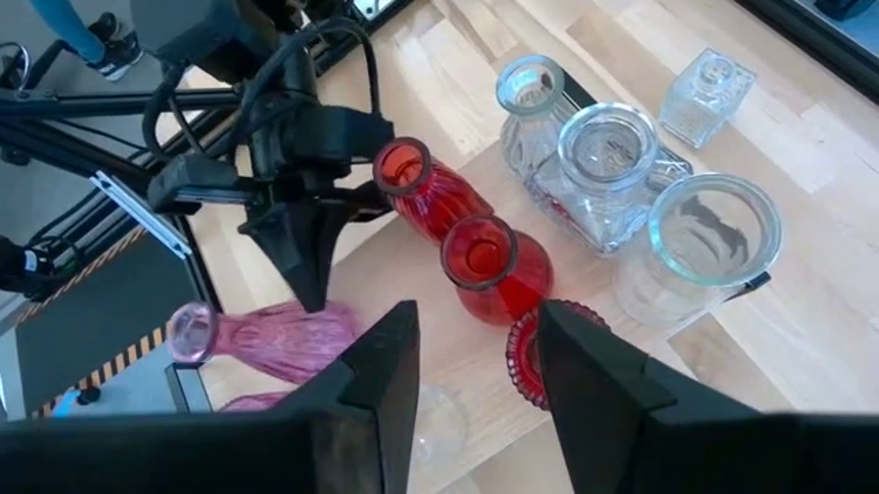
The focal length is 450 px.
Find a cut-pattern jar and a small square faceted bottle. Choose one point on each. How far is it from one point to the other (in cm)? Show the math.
Cut-pattern jar: pixel (604, 170), depth ≈ 21.9 cm
Small square faceted bottle: pixel (708, 88), depth ≈ 40.4 cm
Difference in the image plane ≈ 19.5 cm
Depth difference = 40.4 - 21.9 = 18.5 cm
Total distance = √(difference in the image plane² + depth difference²) = √(19.5² + 18.5²) = 26.9 cm
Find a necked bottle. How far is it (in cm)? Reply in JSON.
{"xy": [529, 102], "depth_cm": 24.7}
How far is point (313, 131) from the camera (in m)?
0.291
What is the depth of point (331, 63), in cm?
64.3
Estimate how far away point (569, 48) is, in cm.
53.5
